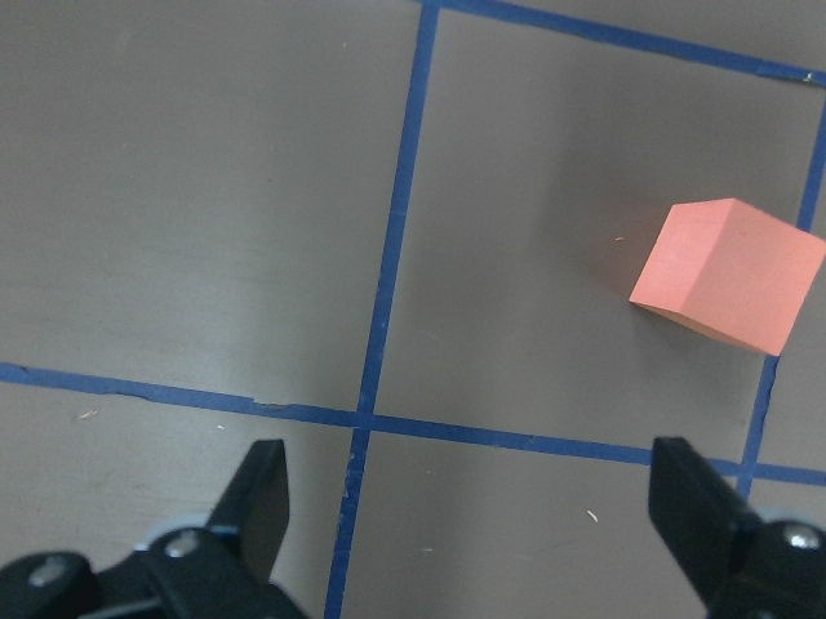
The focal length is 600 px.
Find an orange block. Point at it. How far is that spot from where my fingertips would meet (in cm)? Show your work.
Where the fingertips would meet: pixel (467, 453), depth ≈ 15.9 cm
Orange block: pixel (725, 274), depth ≈ 29.7 cm
Ahead = object depth - fingertip depth = 29.7 - 15.9 = 13.8 cm
Right of the fingertips ≈ 13.7 cm
Down from the fingertips ≈ -5.5 cm
Total distance = √(ahead² + right² + down²) = √(13.8² + 13.7² + (-5.5)²) = 20.2 cm
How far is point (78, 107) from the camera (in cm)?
31.9
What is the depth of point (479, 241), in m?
0.344
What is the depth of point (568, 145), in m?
0.342
